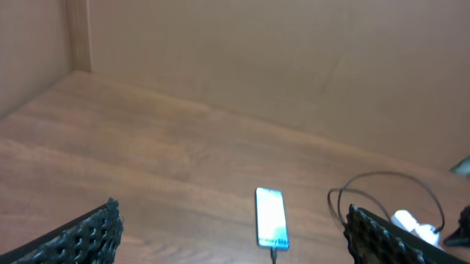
From the image, the width of the phone is estimated at 3.0 inches.
